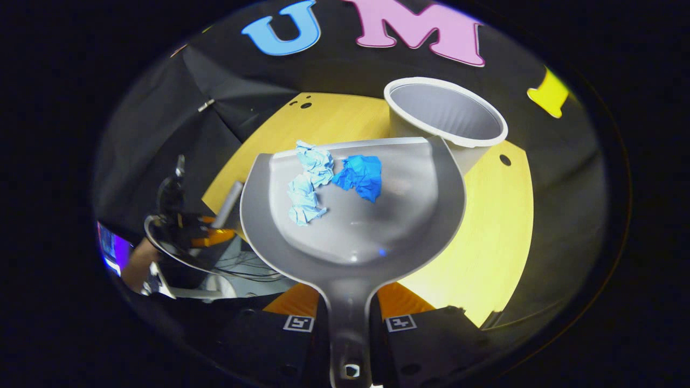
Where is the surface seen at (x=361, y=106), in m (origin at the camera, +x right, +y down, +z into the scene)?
(0.057, -0.391, 0.561)

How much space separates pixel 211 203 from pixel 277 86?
0.721 metres

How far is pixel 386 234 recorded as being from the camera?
144 mm

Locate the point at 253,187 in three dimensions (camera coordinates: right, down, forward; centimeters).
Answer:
(-9.4, -1.2, 15.6)

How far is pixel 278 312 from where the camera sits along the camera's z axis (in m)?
0.071

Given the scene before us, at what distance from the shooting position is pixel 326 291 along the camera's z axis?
0.099 m

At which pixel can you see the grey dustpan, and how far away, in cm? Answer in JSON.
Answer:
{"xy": [377, 231], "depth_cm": 14.6}

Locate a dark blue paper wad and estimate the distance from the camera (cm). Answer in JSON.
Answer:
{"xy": [360, 175], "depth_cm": 16.1}

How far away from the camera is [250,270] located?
3.450 feet

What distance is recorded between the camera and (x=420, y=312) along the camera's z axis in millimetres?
64

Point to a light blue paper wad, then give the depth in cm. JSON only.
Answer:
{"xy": [306, 185], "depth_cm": 16.6}

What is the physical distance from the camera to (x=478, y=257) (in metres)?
0.279

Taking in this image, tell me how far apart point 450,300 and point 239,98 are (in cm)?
129.0

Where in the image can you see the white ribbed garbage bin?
(446,116)

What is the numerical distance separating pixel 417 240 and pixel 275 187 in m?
0.153

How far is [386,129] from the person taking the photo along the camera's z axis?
0.477 meters

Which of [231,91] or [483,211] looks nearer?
[483,211]

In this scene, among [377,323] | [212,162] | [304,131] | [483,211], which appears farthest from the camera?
[212,162]

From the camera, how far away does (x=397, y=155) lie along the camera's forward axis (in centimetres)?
16.3

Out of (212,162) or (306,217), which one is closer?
(306,217)

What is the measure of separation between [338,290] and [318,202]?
0.095 metres
